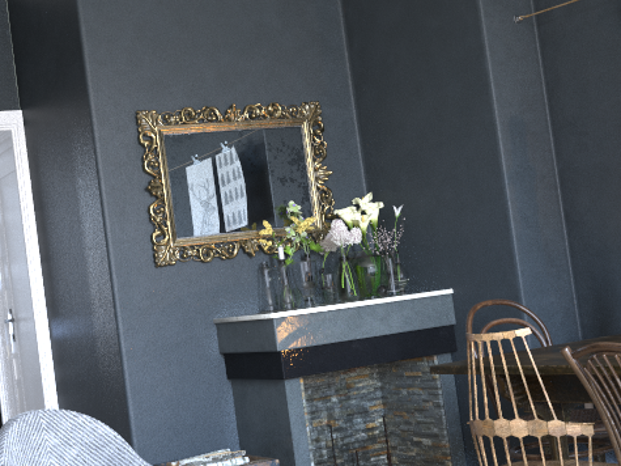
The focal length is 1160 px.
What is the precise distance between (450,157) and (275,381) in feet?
4.45

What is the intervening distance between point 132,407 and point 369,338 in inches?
45.9

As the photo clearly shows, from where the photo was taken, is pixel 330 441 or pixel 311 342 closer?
pixel 311 342

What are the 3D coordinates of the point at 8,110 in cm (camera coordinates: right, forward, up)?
(-172, 647, 70)

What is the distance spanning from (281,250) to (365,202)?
2.02 feet

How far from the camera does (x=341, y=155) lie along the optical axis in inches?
244

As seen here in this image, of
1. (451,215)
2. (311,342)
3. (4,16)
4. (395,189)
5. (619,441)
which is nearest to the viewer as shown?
(619,441)

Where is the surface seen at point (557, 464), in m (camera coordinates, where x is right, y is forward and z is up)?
(0.81, 3.97, -0.77)

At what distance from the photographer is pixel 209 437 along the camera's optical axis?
565 cm

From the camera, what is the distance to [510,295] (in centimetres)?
535

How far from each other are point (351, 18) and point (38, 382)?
2785mm

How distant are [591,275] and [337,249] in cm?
136

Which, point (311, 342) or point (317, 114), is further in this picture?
point (317, 114)

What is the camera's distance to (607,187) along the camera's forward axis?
521cm

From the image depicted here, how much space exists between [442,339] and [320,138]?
126cm

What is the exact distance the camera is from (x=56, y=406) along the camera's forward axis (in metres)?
6.39

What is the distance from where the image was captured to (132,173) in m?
5.59

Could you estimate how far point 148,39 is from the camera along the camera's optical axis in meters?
5.71

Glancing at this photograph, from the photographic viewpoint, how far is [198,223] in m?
5.72

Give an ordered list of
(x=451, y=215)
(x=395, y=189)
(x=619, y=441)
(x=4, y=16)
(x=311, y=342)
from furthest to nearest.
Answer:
(x=4, y=16) → (x=395, y=189) → (x=451, y=215) → (x=311, y=342) → (x=619, y=441)

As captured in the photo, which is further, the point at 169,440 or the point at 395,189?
the point at 395,189

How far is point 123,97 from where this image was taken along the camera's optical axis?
5611mm

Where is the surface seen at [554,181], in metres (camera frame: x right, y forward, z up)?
(1.10, 5.45, 0.23)
